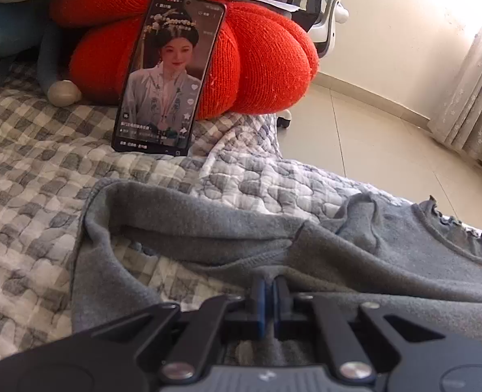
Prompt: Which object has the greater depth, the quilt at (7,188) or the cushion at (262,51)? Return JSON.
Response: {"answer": "cushion"}

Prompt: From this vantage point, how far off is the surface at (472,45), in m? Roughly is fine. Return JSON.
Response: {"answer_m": 1.41}

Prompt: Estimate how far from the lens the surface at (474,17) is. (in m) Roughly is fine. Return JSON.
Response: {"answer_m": 1.39}

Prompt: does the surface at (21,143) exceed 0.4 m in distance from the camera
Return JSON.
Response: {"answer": false}

